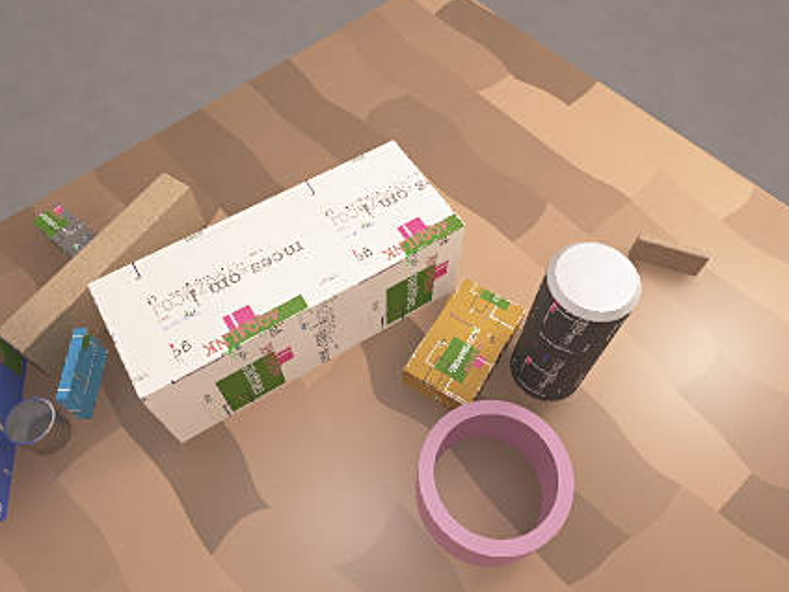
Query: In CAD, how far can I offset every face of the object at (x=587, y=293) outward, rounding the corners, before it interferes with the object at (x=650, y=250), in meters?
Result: Approximately 0.102 m
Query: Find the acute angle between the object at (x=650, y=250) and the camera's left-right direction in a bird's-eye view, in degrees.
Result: Approximately 19°
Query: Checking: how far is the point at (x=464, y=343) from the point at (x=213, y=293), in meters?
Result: Approximately 0.178 m
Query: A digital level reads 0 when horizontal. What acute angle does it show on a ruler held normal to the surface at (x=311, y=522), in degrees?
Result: Approximately 90°
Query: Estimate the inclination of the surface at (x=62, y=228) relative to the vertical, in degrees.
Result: Approximately 89°
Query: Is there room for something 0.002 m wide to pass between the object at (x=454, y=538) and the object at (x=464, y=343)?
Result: Yes
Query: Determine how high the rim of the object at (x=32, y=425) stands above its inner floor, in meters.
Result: Approximately 0.025 m
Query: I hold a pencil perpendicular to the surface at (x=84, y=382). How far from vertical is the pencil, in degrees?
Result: Approximately 90°
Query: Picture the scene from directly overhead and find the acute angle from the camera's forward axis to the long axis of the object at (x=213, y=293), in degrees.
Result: Approximately 56°
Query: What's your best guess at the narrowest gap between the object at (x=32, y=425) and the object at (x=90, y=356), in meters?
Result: Approximately 0.005 m
